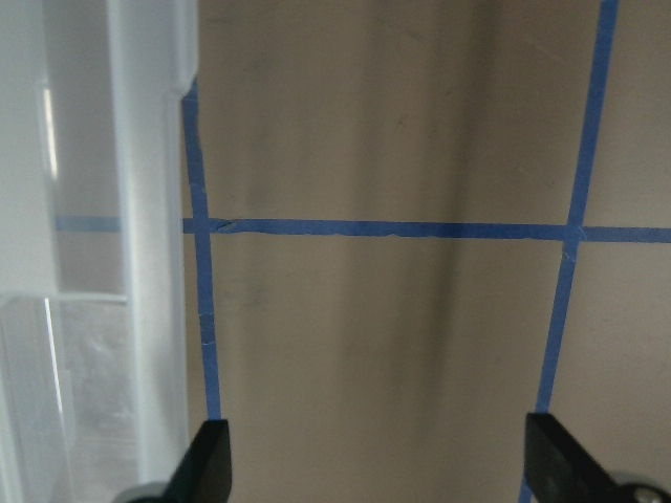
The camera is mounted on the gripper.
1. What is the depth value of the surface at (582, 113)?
28.8 cm
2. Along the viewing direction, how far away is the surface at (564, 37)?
27.5 cm
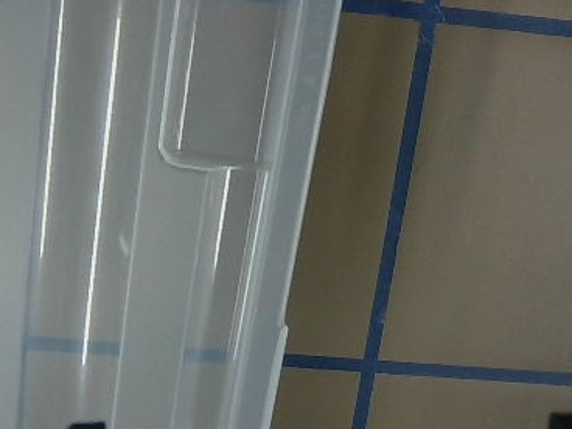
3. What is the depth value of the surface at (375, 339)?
49.8 cm
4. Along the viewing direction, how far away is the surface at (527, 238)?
48.0 cm
